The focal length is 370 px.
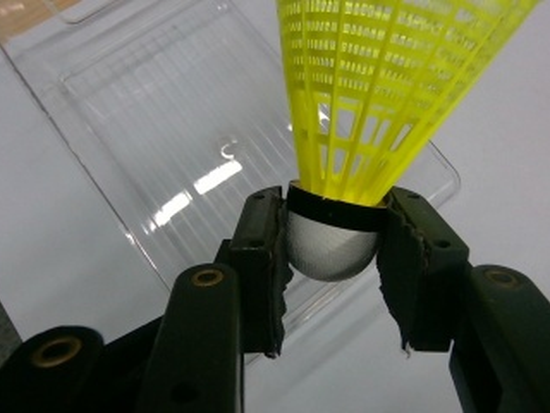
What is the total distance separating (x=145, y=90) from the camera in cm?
29.3

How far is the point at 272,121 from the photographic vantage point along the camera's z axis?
0.284 m

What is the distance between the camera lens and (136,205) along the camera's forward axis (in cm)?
27.4

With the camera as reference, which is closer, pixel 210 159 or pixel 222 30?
pixel 210 159

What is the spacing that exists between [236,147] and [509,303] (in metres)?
0.237

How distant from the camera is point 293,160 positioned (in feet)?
0.907

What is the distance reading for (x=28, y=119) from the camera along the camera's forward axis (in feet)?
0.957

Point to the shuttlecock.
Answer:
(380, 104)

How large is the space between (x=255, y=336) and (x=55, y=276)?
0.237 meters

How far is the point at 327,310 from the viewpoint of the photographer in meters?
0.253

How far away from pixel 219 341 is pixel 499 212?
0.272 m

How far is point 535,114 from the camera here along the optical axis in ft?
0.923

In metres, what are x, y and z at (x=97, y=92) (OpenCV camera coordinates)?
(-0.136, -0.088, 0.294)

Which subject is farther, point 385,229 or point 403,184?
point 403,184

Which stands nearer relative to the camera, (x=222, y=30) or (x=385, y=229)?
(x=385, y=229)

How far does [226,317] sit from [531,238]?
27.9 centimetres

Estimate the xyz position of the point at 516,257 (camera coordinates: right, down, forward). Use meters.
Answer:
(0.174, 0.037, 0.258)

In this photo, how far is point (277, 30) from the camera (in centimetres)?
30.0
